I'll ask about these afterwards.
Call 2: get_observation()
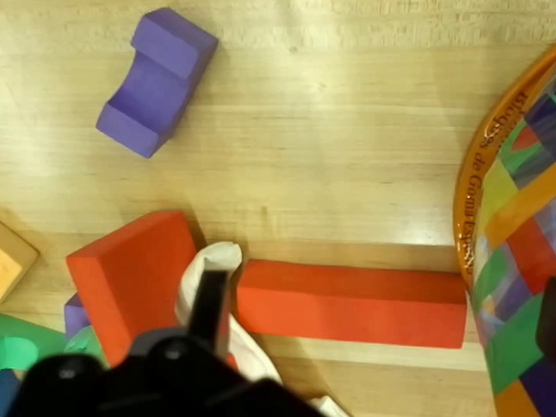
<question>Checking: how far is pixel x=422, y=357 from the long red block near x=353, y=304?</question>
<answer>3.8 inches</answer>
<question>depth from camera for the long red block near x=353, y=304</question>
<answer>14.5 inches</answer>
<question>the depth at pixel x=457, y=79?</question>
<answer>13.2 inches</answer>
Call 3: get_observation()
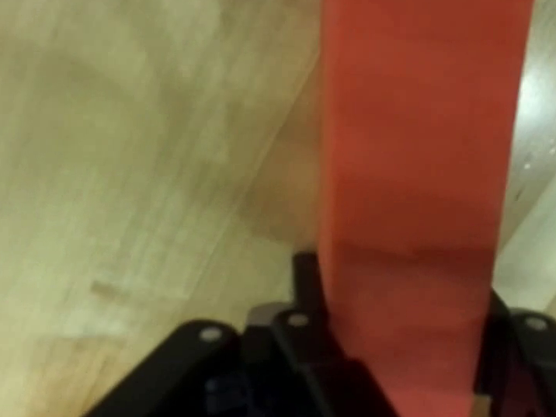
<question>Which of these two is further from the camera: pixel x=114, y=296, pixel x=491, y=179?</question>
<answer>pixel x=114, y=296</answer>
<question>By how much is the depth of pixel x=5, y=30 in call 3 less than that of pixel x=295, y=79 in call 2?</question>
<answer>8.4 inches</answer>
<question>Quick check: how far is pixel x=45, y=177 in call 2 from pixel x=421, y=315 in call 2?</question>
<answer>11.0 inches</answer>
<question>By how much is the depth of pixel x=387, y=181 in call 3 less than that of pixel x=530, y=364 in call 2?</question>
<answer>2.9 inches</answer>
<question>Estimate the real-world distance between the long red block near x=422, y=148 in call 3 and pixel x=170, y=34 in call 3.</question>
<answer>2.6 inches</answer>
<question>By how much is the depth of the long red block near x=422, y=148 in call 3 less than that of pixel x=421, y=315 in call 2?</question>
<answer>9.8 inches</answer>
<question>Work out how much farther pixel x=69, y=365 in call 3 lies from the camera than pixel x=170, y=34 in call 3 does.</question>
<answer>1.1 inches</answer>
